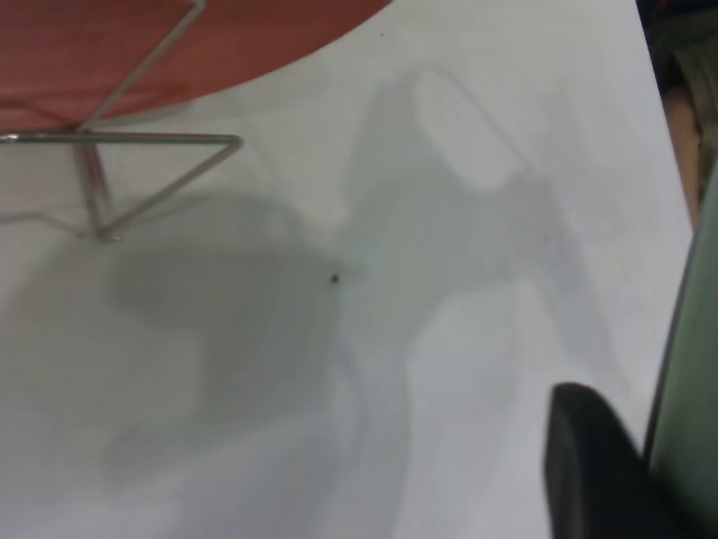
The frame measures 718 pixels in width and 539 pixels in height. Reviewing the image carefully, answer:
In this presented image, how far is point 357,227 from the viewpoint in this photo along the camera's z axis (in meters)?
0.240

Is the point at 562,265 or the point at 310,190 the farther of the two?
the point at 562,265

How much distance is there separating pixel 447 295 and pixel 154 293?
11.8 cm

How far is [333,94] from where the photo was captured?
0.238 metres

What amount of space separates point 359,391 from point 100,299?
92 mm

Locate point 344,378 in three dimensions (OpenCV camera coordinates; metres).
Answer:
(-0.007, 0.034, 0.232)

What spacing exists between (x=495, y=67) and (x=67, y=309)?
201mm

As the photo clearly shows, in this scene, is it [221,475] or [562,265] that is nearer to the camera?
[221,475]

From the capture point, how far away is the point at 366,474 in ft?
0.767

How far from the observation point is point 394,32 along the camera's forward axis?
0.258 m

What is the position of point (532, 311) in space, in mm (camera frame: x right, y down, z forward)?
(72, 15, 300)

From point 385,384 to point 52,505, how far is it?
0.112 metres

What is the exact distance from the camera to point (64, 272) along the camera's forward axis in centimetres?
17.7

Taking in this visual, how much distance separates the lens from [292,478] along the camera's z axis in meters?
0.215

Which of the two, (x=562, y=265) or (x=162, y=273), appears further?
(x=562, y=265)

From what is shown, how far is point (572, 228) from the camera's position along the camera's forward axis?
0.324 meters

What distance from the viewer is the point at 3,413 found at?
16.5cm
